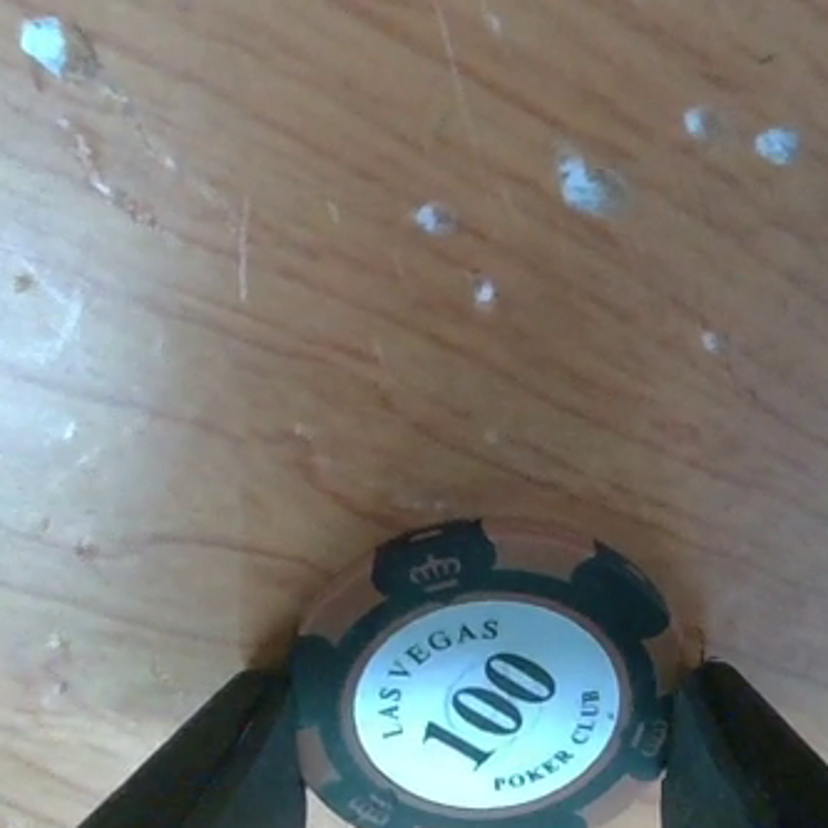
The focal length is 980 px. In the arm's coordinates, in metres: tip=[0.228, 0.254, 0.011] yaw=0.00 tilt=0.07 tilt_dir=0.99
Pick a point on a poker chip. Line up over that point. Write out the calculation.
Poker chip: pixel (486, 670)
Going straight down, the gripper lands at: (479, 716)
Gap right in the image ≈ 0.000 m
Gap up in the image ≈ 0.010 m
Image right, in the arm's axes = (cos(yaw), sin(yaw)) = (cos(0.00), sin(0.00)) = (1.000, 0.000)
Image up, in the arm's axes = (-sin(yaw), cos(yaw)) = (0.000, 1.000)
Move = gap right * image right + gap up * image up = 0.000 * (1.000, 0.000) + 0.010 * (0.000, 1.000) = (0.000, 0.010) m
Target = tip + move = (0.228, 0.254) + (0.000, 0.010) = (0.228, 0.264) m
Length of the move = sqrt(0.000^2 + 0.010^2) = 0.010 m
Lined up already (within 0.02 m)? 0.010 < 0.02, so yes
